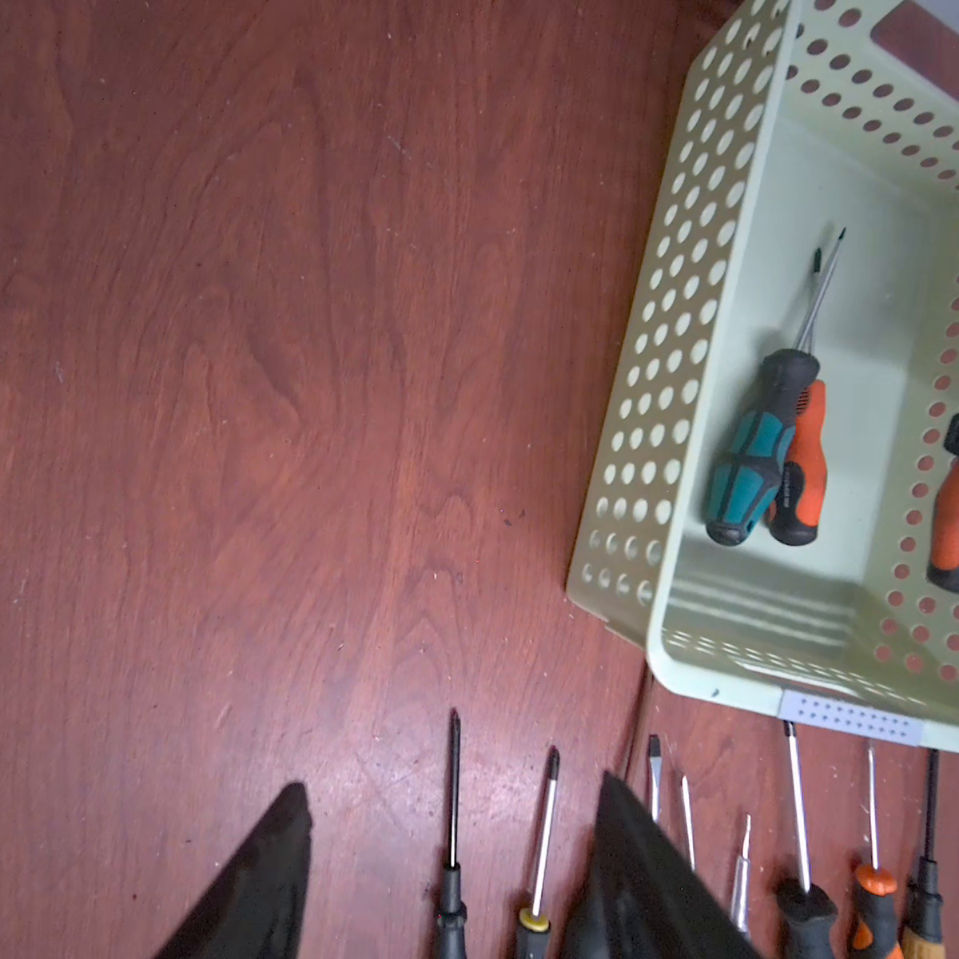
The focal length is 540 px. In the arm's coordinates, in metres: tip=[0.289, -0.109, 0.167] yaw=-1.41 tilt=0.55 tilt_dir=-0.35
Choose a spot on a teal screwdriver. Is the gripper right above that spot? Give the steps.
Teal screwdriver: at (750, 471)
Spot straight below the gripper: (363, 606)
Offset right in the image ≈ 0.185 m
Offset up in the image ≈ 0.057 m
Image right, in the arm's axes = (cos(yaw), sin(yaw)) = (cos(-1.41), sin(-1.41)) = (0.160, -0.987)
Image up, in the arm's axes = (-sin(yaw), cos(yaw)) = (0.987, 0.160)
Move = offset right * image right + offset up * image up = 0.185 * (0.160, -0.987) + 0.057 * (0.987, 0.160) = (0.086, -0.173) m
Target = tip + move = (0.289, -0.109) + (0.086, -0.173) = (0.375, -0.282) m
Distance to move = sqrt(0.086^2 + (-0.173)^2) = 0.193 m
Lined up (within 0.02 m)? 0.193 >= 0.02, so no
